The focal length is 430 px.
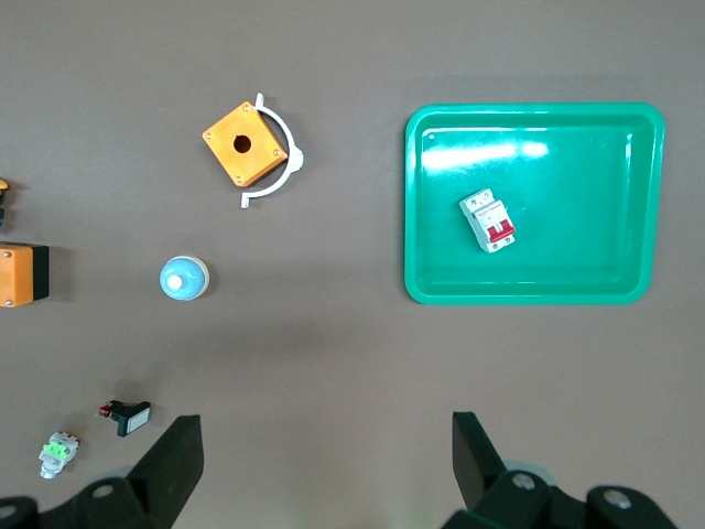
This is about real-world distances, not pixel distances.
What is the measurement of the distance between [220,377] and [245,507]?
21.8 cm

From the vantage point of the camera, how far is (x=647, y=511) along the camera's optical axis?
91 millimetres

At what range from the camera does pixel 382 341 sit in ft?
2.028

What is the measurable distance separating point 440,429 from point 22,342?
25.13 inches

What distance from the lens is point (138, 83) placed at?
57.1 cm

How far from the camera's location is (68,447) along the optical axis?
0.633m

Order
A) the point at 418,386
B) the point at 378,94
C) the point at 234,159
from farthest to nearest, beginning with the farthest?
the point at 418,386 → the point at 378,94 → the point at 234,159

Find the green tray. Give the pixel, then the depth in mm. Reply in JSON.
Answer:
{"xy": [424, 276], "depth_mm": 601}

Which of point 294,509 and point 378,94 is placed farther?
point 294,509

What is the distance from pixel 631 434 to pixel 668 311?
19.3cm

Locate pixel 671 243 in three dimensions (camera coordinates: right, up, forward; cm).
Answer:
(43.9, 3.2, 58.5)

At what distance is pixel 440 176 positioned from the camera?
0.581 m

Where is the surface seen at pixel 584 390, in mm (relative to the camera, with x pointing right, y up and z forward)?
(337, -183, 622)

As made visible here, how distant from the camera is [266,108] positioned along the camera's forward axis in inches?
21.95

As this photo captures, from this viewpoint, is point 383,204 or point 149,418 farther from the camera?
point 149,418

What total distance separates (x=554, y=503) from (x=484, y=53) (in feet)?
1.897

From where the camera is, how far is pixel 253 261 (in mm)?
605

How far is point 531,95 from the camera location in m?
0.562
